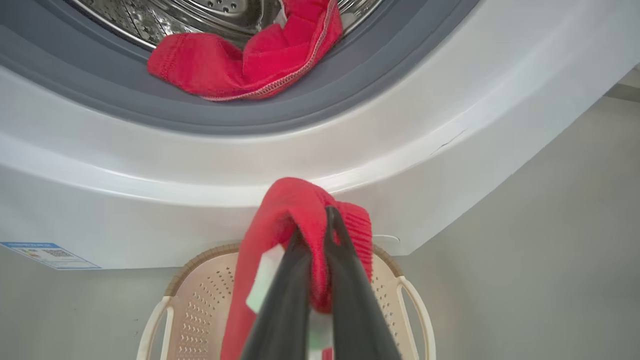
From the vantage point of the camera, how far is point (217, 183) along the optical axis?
24.5cm

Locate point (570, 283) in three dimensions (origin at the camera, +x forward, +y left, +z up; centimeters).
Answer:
(51.3, -55.4, -19.9)

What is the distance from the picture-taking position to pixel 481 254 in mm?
523

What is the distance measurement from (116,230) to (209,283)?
0.13 metres

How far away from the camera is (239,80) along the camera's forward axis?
0.19 meters

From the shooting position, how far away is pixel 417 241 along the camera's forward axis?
0.42 m

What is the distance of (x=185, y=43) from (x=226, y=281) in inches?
12.21

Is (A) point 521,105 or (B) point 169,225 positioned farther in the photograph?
(B) point 169,225

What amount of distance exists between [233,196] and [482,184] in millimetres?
281

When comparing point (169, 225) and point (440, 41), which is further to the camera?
point (169, 225)

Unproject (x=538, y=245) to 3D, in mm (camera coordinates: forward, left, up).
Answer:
(560, -516, -122)

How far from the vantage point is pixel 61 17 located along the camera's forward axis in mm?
159

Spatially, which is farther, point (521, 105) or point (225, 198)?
point (225, 198)

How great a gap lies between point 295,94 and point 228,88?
52mm

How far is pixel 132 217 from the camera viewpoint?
0.823 feet

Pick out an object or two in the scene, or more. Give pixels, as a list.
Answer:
- cloth (300, 210)

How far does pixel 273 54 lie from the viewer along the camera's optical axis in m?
0.19

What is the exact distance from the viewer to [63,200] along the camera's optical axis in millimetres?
213
